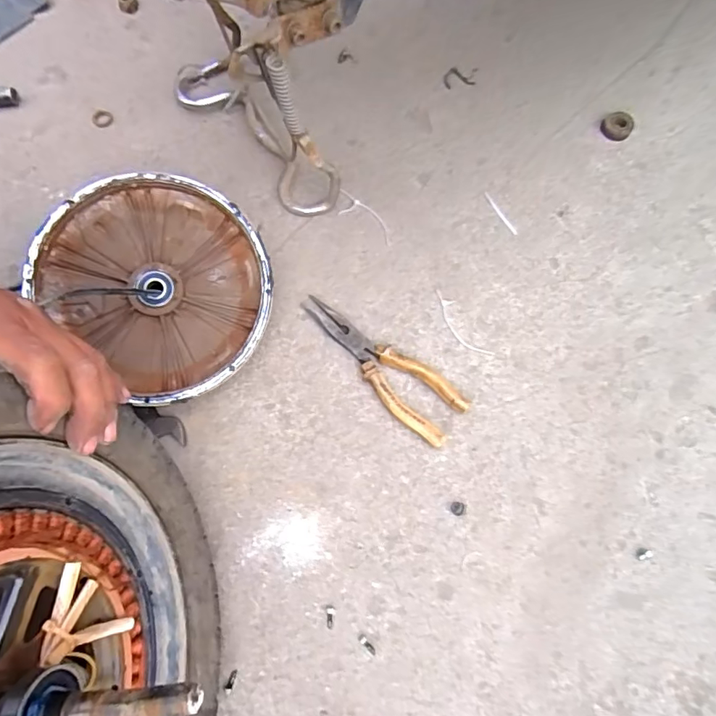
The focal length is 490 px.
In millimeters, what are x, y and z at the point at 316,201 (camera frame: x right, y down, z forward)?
(-47, -175, 550)

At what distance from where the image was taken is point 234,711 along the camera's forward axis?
0.404m

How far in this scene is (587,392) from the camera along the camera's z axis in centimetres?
48.5

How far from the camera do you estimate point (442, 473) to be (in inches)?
18.25

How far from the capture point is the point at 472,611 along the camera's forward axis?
0.426m

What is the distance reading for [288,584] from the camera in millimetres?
433

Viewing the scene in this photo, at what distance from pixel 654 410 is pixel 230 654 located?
450mm

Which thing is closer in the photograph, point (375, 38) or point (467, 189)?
point (467, 189)

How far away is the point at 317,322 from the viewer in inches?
19.99

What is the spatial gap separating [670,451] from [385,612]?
0.306m

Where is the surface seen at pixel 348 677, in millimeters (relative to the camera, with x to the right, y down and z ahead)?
(-8, 269, 412)

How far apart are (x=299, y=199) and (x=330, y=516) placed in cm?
34.2

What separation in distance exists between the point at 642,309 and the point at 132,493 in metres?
0.505

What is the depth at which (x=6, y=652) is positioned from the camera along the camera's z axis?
259mm

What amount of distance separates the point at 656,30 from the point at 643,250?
312mm

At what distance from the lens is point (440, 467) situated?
1.526 feet

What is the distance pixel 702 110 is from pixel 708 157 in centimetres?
6.7

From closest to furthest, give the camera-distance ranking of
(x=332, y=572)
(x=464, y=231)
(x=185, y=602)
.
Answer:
(x=185, y=602) < (x=332, y=572) < (x=464, y=231)

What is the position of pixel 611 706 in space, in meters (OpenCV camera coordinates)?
(0.208, 0.286, 0.403)

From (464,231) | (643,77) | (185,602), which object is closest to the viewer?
(185,602)

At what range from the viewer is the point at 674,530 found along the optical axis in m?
0.444

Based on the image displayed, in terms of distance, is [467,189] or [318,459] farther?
[467,189]

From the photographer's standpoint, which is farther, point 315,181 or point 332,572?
point 315,181
